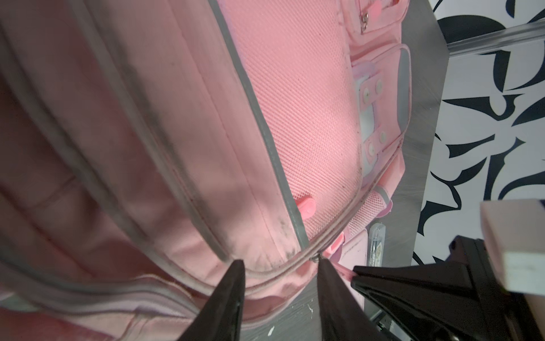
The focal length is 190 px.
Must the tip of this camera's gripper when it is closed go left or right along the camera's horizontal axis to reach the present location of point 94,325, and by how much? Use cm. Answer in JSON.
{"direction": "left", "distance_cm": 7.7}

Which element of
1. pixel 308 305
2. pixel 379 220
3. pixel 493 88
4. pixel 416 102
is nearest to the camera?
pixel 308 305

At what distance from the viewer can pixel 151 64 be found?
76mm

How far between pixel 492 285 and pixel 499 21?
73.7 centimetres

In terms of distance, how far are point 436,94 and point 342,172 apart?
60.7 centimetres

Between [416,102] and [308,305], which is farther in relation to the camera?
[416,102]

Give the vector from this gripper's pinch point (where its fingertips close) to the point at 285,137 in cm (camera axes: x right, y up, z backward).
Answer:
(0.6, 6.8, -3.6)

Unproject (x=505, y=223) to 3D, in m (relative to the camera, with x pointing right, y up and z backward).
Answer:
(0.114, -0.028, -0.096)

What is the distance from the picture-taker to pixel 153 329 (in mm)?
101

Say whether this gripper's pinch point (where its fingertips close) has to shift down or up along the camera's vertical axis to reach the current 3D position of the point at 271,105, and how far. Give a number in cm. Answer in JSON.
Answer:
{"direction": "up", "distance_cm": 8.5}

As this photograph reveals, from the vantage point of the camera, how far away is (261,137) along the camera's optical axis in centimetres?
10.7

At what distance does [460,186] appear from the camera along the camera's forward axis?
0.598 m

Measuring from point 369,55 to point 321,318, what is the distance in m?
0.229

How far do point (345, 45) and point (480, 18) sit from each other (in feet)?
2.158

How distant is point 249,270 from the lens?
0.122m

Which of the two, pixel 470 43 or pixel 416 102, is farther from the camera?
pixel 470 43

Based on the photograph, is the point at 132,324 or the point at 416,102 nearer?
the point at 132,324

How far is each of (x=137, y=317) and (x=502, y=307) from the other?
0.686 ft

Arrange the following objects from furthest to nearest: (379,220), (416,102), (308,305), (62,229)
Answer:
(416,102)
(379,220)
(308,305)
(62,229)

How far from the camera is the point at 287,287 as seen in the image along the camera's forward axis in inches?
6.29

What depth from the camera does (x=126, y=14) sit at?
0.228 feet

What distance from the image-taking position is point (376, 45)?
215 mm

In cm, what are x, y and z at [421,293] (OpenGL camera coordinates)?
(10.4, -8.8, -13.8)

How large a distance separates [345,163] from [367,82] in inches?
3.73

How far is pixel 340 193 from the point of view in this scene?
175mm

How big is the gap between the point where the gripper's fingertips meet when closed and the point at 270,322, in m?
0.206

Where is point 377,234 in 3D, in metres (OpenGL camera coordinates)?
(0.203, -0.135, -0.390)
